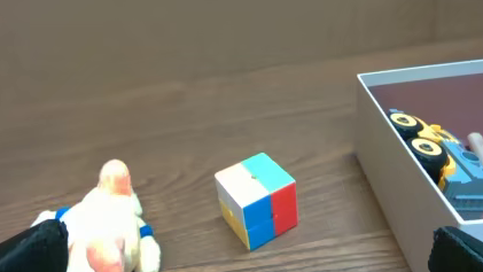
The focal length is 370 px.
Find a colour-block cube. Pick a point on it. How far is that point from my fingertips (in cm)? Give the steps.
Where the fingertips would meet: at (247, 238), depth: about 9.5 cm
Colour-block cube: at (256, 186), depth: about 29.2 cm
Forward = object depth - fingertip depth = 29.2 - 9.5 = 19.7 cm
Right of the fingertips: about 0.5 cm
Down from the fingertips: about 2.9 cm
Distance = sqrt(forward^2 + right^2 + down^2) = sqrt(19.7^2 + 0.5^2 + 2.9^2) = 19.9 cm
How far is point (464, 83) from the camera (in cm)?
36.3
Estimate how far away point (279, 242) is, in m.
0.303
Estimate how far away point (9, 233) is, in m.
0.343
